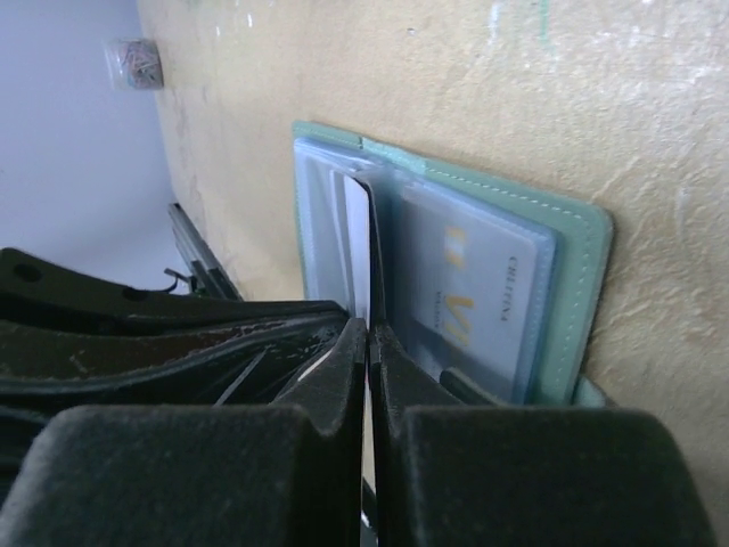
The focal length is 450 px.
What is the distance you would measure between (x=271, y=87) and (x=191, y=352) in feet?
0.505

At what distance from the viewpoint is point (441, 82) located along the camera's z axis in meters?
0.126

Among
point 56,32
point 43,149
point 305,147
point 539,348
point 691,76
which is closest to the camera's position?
point 691,76

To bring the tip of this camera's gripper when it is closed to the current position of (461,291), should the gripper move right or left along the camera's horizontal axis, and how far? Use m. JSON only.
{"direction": "right", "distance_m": 0.027}

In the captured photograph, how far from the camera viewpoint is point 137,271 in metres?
0.758

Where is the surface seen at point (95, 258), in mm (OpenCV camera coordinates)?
(-445, -35, 712)

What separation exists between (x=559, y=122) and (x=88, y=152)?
0.732m

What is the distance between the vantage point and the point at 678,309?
0.084 meters

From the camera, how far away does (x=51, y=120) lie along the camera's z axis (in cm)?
61.1

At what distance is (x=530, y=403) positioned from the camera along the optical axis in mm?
118

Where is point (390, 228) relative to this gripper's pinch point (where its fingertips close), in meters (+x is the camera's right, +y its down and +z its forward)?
(0.007, -0.034, 0.006)

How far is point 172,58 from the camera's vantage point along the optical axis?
46.0cm

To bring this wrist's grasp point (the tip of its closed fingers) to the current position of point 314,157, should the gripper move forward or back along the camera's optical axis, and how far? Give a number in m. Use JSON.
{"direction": "forward", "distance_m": 0.029}

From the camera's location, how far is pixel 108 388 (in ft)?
0.442

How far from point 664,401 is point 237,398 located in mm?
139

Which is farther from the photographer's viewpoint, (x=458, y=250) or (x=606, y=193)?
(x=458, y=250)

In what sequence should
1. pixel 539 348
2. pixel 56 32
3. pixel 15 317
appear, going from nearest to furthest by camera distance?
1. pixel 539 348
2. pixel 15 317
3. pixel 56 32

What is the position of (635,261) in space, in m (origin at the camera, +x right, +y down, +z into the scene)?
(0.053, -0.004, 0.089)

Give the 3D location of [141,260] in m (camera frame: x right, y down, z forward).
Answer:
(-0.390, -0.033, 0.753)

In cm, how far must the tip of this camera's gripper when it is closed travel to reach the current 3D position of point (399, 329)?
2.1

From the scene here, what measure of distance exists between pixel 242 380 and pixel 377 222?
80 millimetres

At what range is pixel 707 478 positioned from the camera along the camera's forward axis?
87 millimetres

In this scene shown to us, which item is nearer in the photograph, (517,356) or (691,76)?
(691,76)

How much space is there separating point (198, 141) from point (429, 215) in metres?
0.377

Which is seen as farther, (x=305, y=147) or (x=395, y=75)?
(x=305, y=147)

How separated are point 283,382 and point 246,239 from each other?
20.2 cm

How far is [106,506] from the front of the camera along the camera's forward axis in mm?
30
